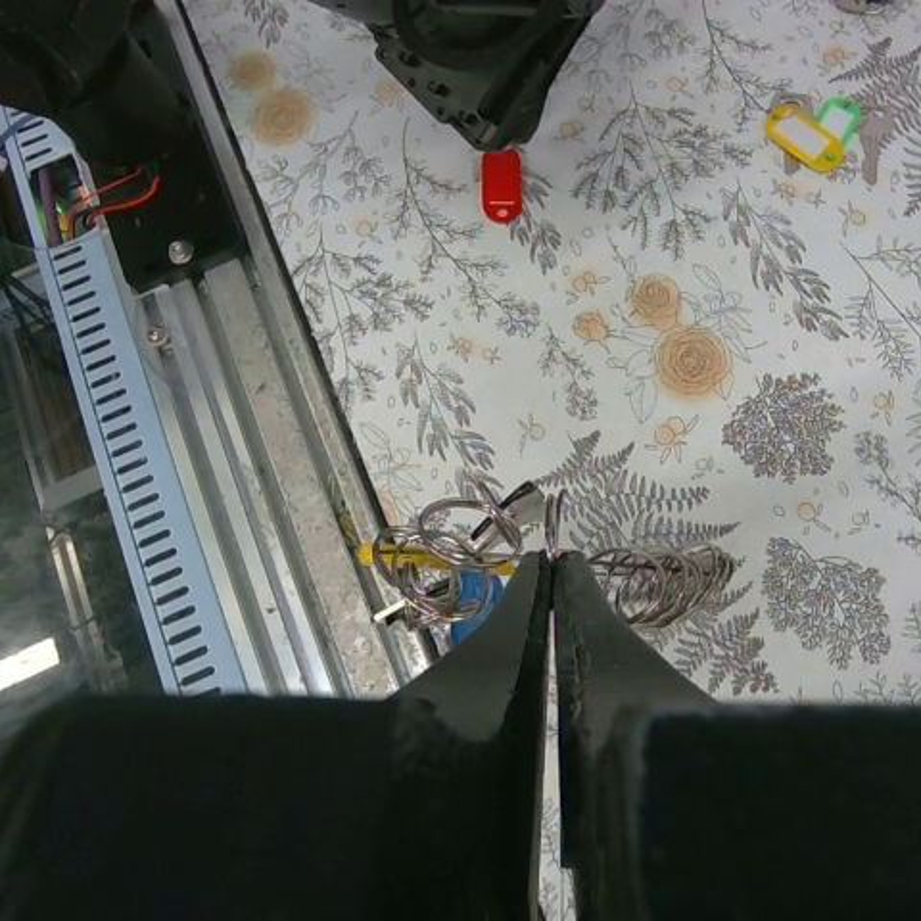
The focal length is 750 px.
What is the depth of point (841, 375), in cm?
39.5
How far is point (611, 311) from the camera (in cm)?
41.1
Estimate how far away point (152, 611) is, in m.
0.387
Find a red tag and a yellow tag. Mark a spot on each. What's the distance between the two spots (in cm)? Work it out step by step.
Red tag: at (507, 192), depth ~ 42.4 cm
Yellow tag: at (793, 129), depth ~ 42.5 cm
Offset across the image ~ 16.7 cm
Depth offset = 42.5 - 42.4 = 0.1 cm
Straight-line distance = sqrt(offset across the image**2 + depth offset**2) = sqrt(16.7**2 + 0.1**2) = 16.7 cm
